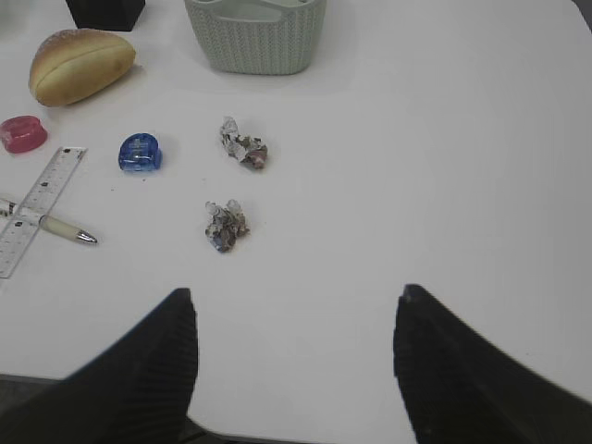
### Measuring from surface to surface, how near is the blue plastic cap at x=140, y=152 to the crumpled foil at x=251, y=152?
approximately 6 cm

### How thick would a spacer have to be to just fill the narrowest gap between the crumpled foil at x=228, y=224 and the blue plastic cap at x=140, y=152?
approximately 8 cm

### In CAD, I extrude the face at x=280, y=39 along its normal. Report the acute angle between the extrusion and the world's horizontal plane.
approximately 9 deg

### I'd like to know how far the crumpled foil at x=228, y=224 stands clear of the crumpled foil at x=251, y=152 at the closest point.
approximately 5 cm

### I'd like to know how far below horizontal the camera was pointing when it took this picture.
approximately 55 deg

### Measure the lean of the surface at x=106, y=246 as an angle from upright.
approximately 90 deg

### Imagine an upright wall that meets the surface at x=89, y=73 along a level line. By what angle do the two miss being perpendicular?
approximately 87 deg

